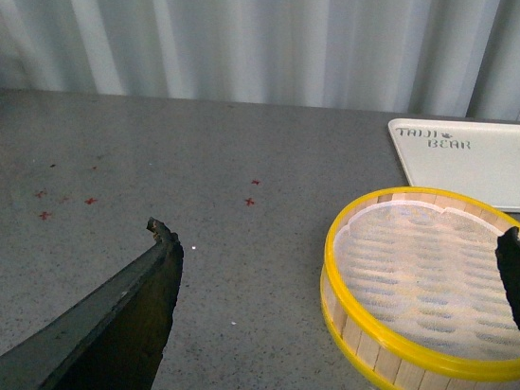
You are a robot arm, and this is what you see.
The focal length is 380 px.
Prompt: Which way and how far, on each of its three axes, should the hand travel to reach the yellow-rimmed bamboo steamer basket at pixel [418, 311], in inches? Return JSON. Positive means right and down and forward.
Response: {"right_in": 3.8, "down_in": 8.3, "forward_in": 5.9}

